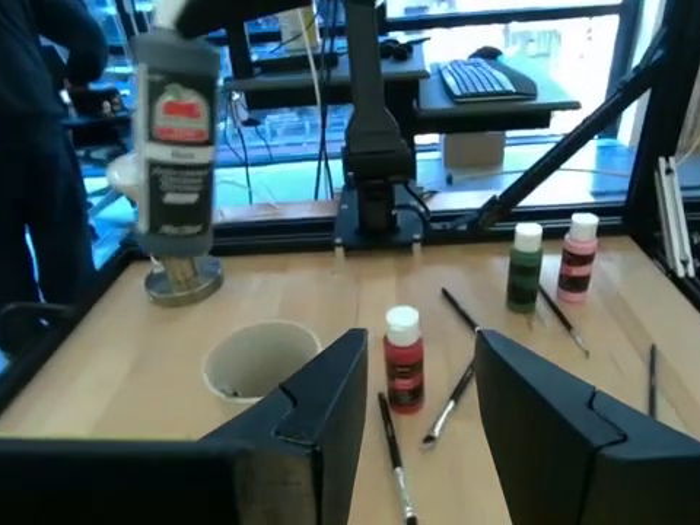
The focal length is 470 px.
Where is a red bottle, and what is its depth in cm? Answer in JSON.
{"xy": [403, 358], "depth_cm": 38.4}
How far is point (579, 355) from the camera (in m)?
0.467
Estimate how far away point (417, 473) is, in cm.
37.1
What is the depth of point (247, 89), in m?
1.043
